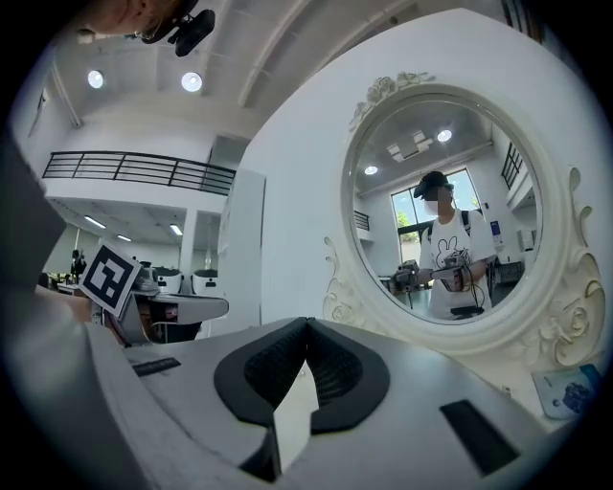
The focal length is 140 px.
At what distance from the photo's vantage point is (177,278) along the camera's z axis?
5.742 ft

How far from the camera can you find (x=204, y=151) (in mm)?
3233

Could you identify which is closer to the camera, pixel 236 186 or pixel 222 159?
pixel 236 186

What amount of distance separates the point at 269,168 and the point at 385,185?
1.062 m

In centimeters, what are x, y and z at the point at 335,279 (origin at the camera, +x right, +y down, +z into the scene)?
(8.3, 10.2, 39.7)

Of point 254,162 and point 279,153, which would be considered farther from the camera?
point 254,162

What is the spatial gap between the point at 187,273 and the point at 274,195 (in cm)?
268.4

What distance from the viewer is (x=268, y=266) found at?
3.021 ft

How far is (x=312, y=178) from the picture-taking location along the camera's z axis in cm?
58.8

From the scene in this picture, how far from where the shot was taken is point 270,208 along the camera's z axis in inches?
39.31

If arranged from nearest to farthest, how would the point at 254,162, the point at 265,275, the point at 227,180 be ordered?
the point at 265,275 → the point at 254,162 → the point at 227,180

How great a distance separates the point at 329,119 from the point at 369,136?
0.876 ft

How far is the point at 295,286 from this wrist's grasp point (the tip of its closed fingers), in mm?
544

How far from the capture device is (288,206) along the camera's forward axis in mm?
765

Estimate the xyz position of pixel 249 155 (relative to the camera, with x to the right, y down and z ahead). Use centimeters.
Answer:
(-99.2, -155.0, 220.6)

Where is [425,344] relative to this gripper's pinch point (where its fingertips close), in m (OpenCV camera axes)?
(0.223, 0.128, 0.079)

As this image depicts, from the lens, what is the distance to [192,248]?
8.295ft

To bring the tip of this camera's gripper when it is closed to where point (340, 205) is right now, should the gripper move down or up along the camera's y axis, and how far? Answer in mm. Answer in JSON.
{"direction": "up", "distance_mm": 165}

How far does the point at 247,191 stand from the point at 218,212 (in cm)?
243.8

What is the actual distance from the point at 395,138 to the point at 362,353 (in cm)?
50.9

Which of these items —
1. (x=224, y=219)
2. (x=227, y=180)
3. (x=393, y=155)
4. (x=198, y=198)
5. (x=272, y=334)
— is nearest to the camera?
(x=272, y=334)

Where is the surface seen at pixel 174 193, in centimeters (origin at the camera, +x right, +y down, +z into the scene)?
(-292.4, -112.0, 246.8)

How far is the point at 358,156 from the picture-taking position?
41.2 cm

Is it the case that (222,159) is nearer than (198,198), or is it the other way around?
(198,198)

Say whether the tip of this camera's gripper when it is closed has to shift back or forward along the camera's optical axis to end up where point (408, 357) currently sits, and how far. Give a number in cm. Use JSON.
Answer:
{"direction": "back", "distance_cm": 5.5}

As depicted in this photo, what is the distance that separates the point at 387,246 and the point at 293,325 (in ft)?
1.066

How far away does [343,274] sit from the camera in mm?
376
